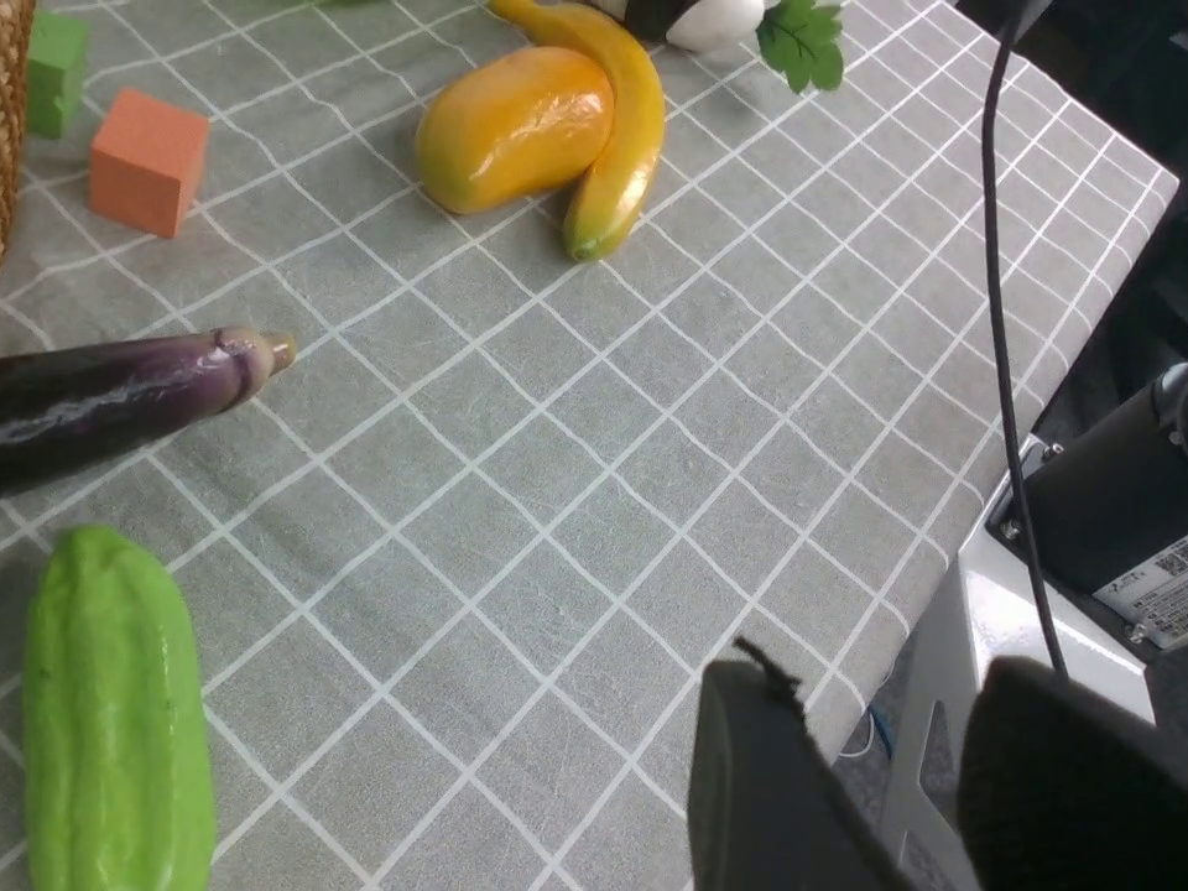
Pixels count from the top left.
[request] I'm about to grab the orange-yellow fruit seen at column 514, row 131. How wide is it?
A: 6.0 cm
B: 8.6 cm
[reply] A
